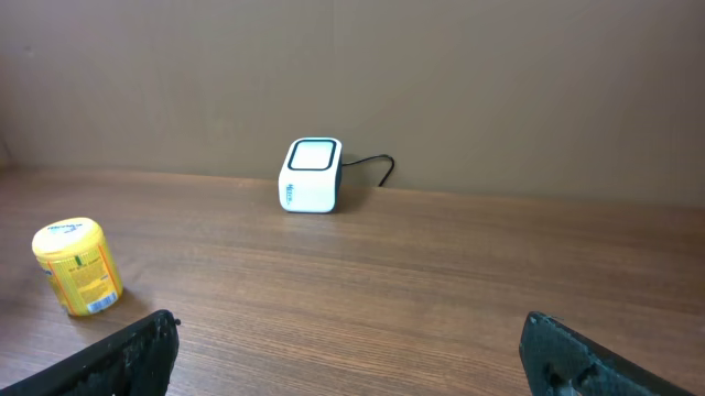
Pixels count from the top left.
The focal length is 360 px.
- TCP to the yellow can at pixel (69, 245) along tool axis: 21.3 centimetres
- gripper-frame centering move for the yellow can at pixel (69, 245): 26.7 centimetres left, then 11.1 centimetres down
